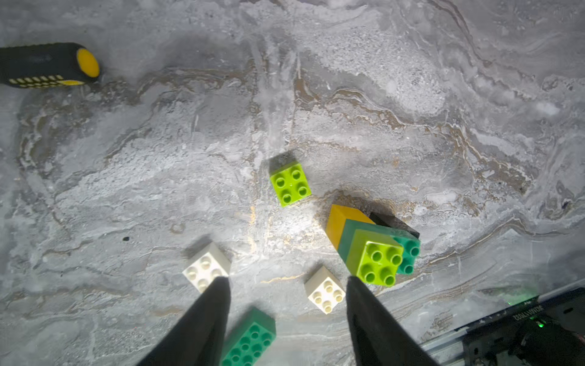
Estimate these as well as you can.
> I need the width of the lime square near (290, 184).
Approximately 3.2 centimeters
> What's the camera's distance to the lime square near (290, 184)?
Approximately 19.3 centimeters
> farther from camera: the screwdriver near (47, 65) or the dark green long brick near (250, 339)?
The dark green long brick
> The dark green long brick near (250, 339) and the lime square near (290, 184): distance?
Approximately 16.4 centimeters
